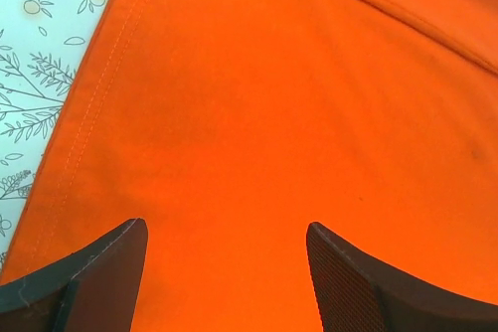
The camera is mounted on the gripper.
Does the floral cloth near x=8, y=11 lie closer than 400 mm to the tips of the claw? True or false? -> True
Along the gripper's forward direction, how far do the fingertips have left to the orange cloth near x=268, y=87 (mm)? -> 129
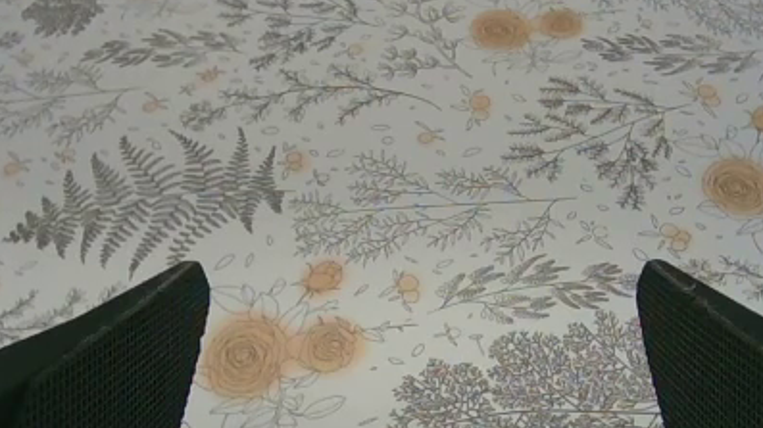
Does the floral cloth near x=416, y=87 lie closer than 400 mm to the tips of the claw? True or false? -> True
